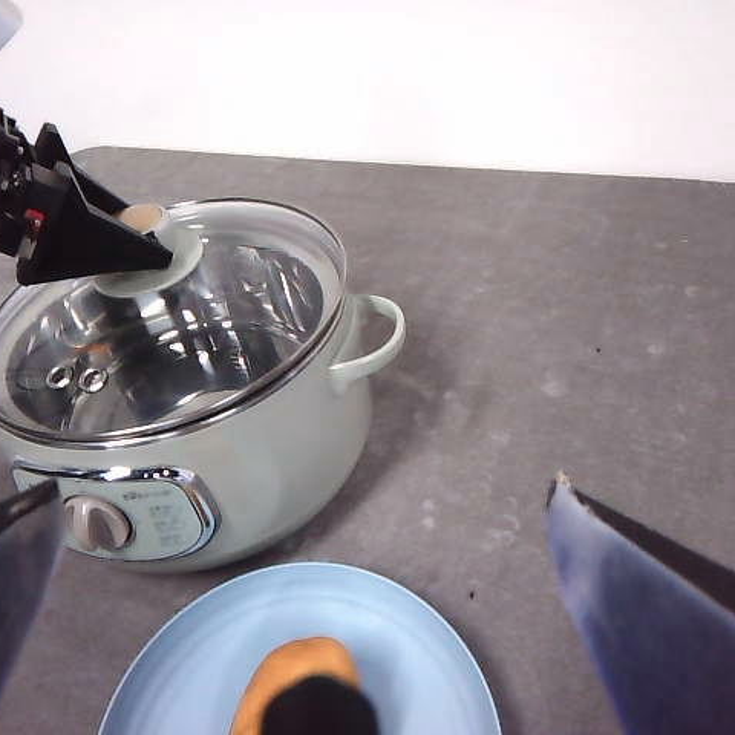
Want the lid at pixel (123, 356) closer to the image centre? Push it from which side, left or right?
Left
The lid would linger in the frame longest under a pan in which direction, right or left?
Left
